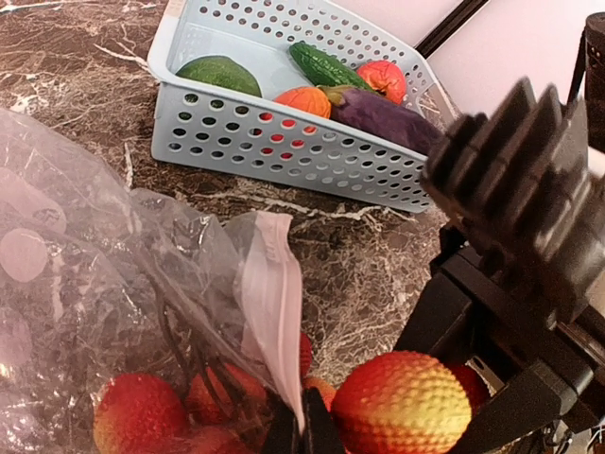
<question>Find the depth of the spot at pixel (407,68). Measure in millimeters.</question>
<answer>Depth: 363 millimeters.</answer>
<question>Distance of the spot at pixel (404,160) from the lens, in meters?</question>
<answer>0.231 meters or so.</answer>
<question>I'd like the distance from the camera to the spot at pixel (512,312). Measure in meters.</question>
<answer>Approximately 0.091 meters.</answer>
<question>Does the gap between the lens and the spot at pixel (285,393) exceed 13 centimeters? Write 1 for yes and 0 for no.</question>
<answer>0</answer>
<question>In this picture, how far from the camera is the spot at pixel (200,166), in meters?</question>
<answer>The spot at pixel (200,166) sits about 0.222 meters away.</answer>
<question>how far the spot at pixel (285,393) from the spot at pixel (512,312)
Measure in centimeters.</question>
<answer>Best guess: 8.0 centimeters.</answer>
